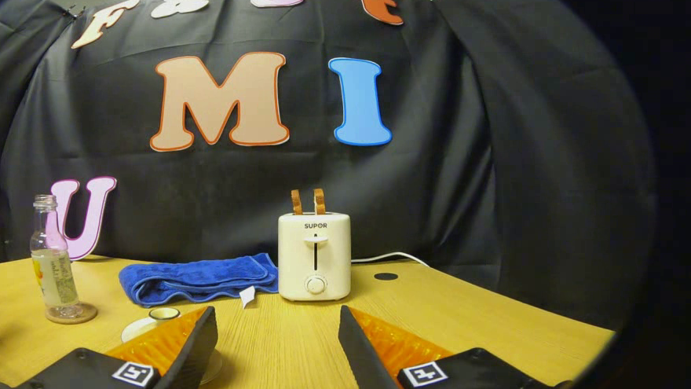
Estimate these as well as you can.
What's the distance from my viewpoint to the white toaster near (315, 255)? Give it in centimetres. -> around 45.4 centimeters
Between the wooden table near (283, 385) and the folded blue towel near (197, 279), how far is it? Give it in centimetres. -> around 37.0 centimeters
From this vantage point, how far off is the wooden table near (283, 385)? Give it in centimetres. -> around 18.8 centimeters
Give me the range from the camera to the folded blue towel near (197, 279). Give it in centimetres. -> around 44.8 centimeters
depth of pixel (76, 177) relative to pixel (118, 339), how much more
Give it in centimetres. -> around 33.6 centimeters
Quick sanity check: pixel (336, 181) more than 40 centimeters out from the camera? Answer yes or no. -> yes
